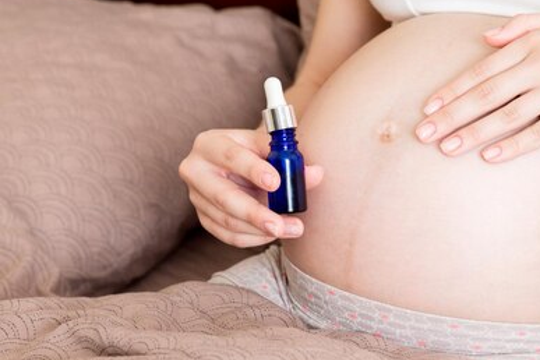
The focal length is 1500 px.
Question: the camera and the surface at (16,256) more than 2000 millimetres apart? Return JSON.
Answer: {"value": false}

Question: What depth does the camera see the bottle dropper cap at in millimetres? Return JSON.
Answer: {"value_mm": 956}

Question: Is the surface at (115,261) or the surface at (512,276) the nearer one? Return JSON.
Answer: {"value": "surface at (512,276)"}

